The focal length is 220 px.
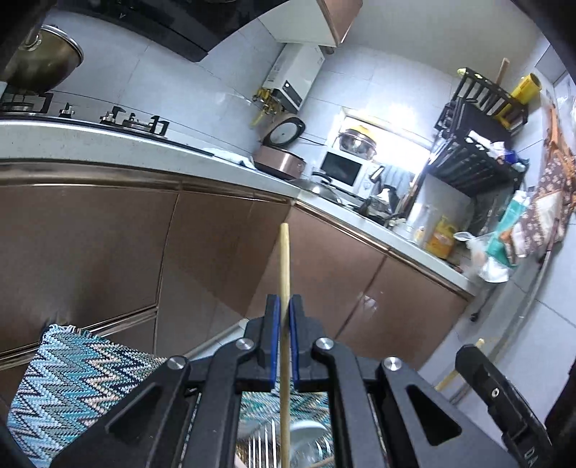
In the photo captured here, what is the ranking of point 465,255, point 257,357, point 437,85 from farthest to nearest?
point 437,85 > point 465,255 > point 257,357

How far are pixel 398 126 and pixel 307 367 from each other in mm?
1610

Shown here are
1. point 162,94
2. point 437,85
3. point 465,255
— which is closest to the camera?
point 162,94

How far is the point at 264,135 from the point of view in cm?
125.7

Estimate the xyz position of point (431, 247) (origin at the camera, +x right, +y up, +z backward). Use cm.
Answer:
(87.7, -3.0, -111.8)

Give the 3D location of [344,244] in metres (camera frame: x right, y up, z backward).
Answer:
(0.240, -0.009, -0.876)

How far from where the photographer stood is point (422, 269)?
0.75 m

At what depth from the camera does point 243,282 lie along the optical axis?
2.922ft

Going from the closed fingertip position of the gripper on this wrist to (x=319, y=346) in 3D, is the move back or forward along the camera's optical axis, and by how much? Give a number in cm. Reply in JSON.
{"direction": "back", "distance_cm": 5.5}

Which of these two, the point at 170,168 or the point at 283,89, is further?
the point at 283,89

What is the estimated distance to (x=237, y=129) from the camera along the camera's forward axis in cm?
116.7

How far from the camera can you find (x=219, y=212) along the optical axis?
556mm

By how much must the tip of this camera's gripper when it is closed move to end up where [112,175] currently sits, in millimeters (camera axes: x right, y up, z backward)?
(-267, 139, -124)

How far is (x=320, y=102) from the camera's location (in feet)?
4.51

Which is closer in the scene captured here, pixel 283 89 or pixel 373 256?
pixel 373 256

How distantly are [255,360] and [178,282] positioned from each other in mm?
535

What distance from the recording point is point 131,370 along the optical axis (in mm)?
254

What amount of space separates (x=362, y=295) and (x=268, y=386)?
0.88m

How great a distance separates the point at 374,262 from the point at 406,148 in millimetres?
983

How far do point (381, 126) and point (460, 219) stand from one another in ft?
2.70

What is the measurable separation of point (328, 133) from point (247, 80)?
0.67m

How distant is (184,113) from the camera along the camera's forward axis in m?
0.81

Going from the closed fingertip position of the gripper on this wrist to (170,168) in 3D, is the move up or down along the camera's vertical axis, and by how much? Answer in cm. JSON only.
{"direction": "up", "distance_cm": 16.8}

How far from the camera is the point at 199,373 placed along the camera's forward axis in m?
0.06

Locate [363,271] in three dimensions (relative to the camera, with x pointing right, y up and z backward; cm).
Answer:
(31.8, -11.7, -85.4)

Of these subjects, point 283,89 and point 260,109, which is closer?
point 283,89

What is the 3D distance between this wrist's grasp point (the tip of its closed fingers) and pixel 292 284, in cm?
86.8
